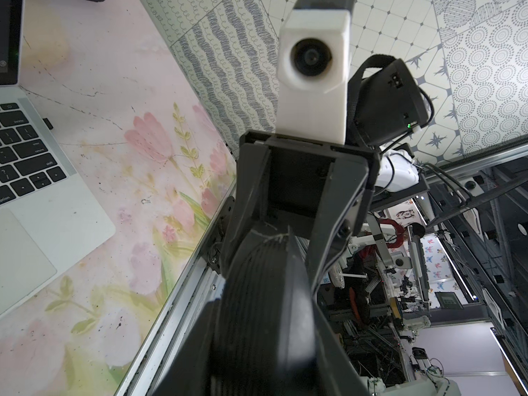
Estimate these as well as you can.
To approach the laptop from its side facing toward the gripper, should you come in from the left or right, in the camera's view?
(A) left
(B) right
(B)
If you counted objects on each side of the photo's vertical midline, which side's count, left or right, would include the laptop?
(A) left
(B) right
(A)
